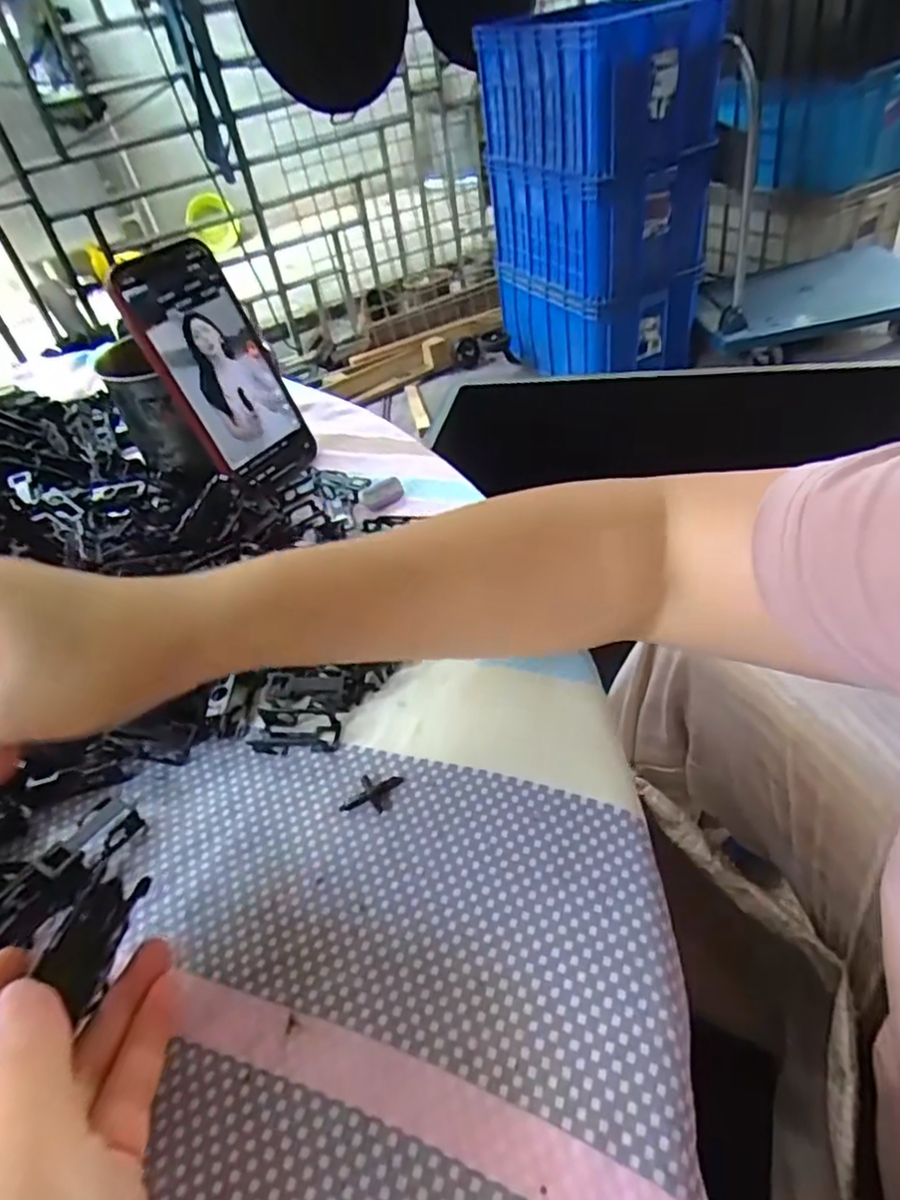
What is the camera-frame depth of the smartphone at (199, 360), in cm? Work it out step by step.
Opposite edges: (148, 251), (276, 478)
Real size across the line of sight ≈ 17.5 cm
Size in pixels = sqrt((276 - 148)^2 + (478 - 251)^2) = 261 px
Focal length ≈ 670 px
Depth = focal length * real size / size in pixels = 670 * 17.5 / 261 = 44.9 cm
